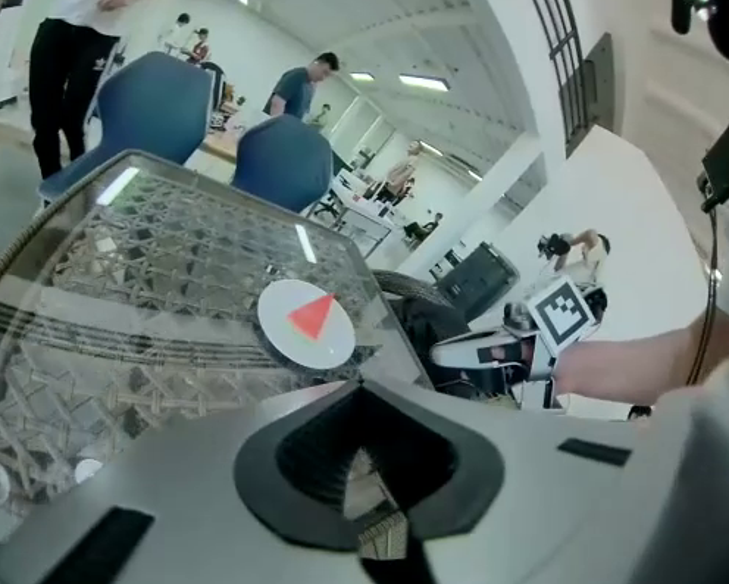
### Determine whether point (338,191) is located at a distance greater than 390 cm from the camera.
no

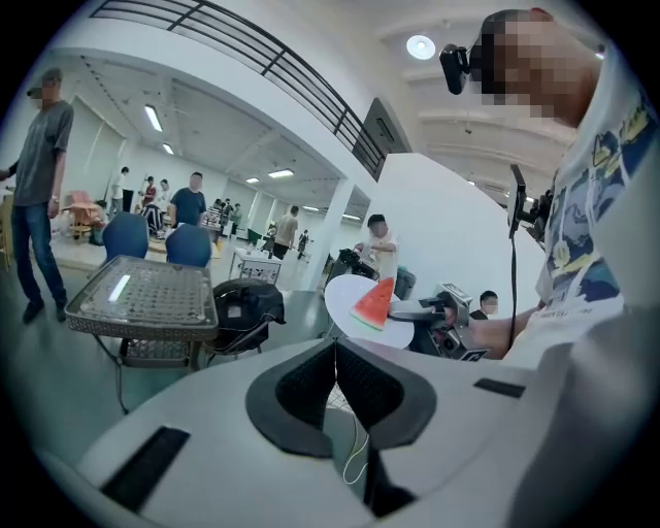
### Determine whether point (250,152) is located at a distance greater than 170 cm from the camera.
yes

